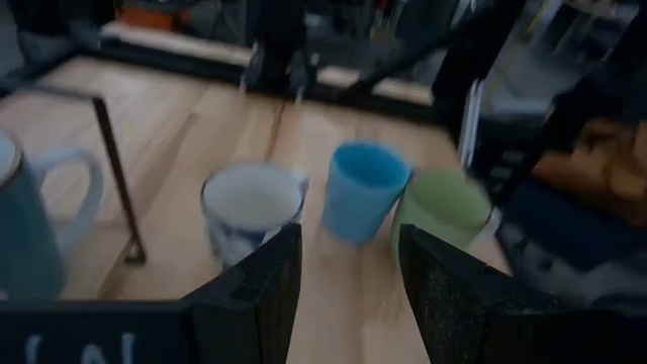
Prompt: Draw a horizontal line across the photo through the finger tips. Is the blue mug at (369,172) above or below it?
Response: above

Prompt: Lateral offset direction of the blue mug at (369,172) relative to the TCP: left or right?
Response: right

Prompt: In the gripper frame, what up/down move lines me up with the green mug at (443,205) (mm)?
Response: down 95 mm

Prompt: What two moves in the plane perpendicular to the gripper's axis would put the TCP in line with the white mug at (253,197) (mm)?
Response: left 74 mm, down 52 mm

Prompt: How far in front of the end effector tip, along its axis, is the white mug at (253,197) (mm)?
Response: roughly 166 mm

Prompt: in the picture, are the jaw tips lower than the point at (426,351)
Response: no

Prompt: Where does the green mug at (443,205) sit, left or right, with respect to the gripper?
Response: right

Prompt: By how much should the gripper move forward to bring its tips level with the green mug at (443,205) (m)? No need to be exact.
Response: roughly 0.25 m

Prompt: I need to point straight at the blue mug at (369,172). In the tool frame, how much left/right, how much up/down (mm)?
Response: right 43 mm, down 70 mm

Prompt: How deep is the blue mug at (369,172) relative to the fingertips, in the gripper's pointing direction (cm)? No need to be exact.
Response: roughly 30 cm

